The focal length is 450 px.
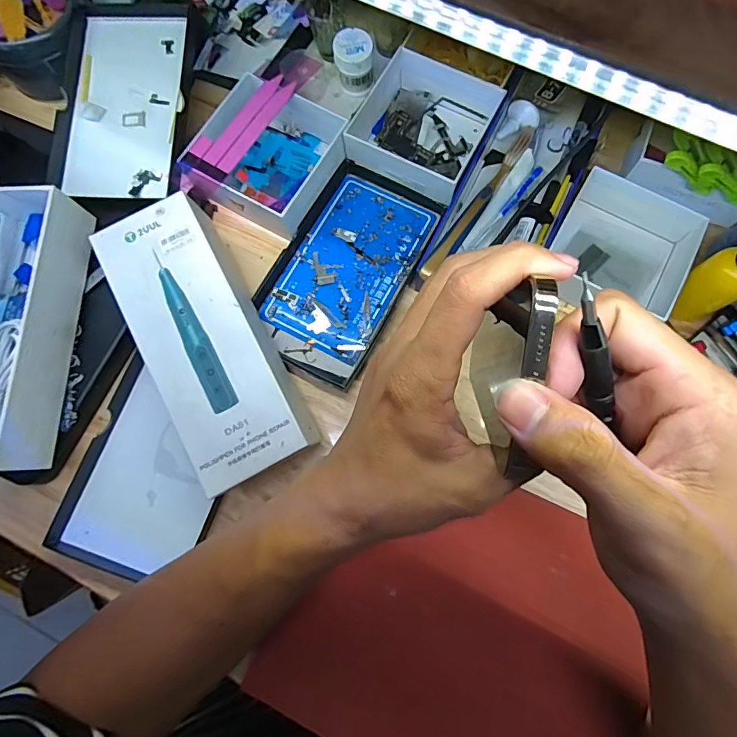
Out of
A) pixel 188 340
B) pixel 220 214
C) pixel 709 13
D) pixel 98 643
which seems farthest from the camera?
pixel 220 214

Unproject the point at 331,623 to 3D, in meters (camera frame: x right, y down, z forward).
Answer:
(-0.024, 0.171, 0.321)

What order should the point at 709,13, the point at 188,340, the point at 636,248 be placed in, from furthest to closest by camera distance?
1. the point at 636,248
2. the point at 188,340
3. the point at 709,13

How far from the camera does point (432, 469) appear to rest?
0.597ft

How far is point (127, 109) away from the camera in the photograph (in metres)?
0.383

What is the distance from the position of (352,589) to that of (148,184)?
0.355m

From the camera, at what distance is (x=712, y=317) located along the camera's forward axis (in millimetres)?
340

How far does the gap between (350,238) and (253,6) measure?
0.277m

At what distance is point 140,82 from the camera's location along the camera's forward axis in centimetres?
38.4

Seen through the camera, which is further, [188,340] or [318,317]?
[318,317]

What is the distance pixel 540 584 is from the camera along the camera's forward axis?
0.317 m

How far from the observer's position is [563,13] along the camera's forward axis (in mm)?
75

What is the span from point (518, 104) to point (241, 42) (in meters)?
0.277

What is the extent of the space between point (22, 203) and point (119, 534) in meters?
0.265

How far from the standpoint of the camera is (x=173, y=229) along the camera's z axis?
314 millimetres

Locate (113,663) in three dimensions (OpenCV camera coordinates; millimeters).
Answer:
(-127, 146, 245)

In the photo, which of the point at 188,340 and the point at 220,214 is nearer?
the point at 188,340

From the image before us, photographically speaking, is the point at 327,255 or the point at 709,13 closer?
the point at 709,13

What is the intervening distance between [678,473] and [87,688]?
0.288m

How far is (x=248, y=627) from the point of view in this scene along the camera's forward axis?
238 millimetres

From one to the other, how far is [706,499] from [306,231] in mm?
327

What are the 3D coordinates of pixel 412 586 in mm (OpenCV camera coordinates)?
(32, 149, 321)

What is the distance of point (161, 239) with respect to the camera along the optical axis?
0.312m
